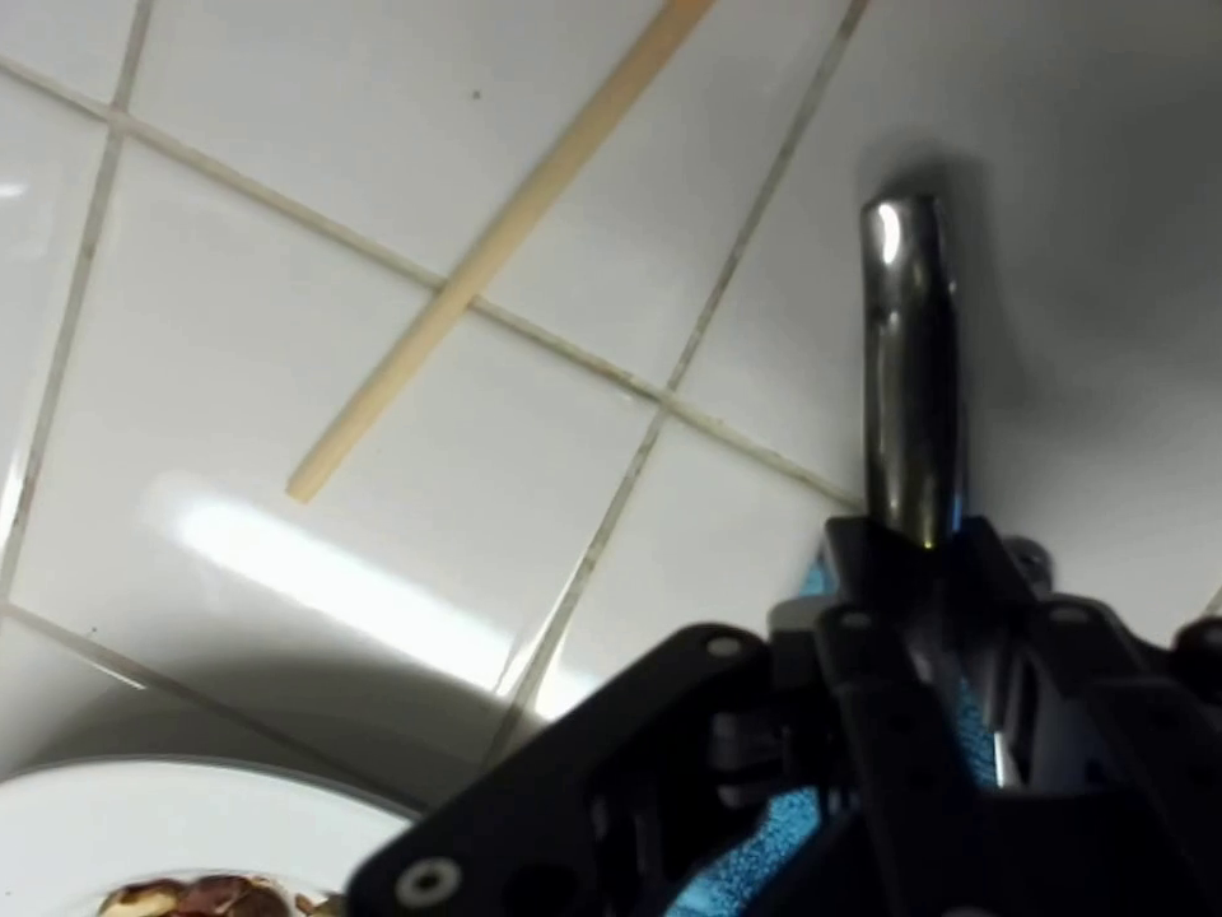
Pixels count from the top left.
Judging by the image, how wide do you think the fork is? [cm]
1.6 cm
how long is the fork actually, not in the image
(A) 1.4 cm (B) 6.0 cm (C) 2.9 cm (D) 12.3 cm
B
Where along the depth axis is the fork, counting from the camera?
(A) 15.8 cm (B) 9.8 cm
A
